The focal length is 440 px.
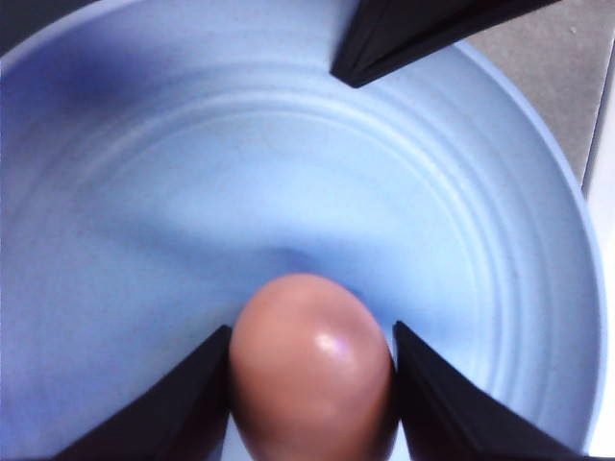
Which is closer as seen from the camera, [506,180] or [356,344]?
[356,344]

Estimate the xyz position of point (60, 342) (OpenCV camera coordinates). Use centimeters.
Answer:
(-7.6, 3.3, 12.9)

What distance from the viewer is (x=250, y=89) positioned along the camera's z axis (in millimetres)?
147

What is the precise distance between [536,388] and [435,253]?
2.46 inches

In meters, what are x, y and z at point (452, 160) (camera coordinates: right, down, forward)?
(0.051, -0.026, 0.167)

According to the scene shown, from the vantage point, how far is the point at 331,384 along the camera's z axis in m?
0.095

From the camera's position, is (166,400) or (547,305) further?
(547,305)

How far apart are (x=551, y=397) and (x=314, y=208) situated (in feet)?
0.366

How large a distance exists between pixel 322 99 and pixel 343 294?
7.5 centimetres

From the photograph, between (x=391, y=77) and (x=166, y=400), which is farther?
(x=391, y=77)

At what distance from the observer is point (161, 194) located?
5.72 inches

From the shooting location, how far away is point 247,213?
15.1cm

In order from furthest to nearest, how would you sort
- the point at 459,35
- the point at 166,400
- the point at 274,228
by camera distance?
the point at 274,228
the point at 459,35
the point at 166,400

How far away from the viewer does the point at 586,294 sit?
0.168m

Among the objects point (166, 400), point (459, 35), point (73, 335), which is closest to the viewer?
point (166, 400)

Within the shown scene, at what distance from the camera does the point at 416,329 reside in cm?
15.9

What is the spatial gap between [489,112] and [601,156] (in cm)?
12.0

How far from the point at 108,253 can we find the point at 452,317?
0.121 m

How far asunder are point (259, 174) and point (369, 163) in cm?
4.1

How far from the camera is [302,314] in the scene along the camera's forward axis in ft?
0.336

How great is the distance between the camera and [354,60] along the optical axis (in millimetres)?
135

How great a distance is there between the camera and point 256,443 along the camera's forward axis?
3.84 inches

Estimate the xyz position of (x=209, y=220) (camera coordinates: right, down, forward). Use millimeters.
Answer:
(-38, -3, 148)
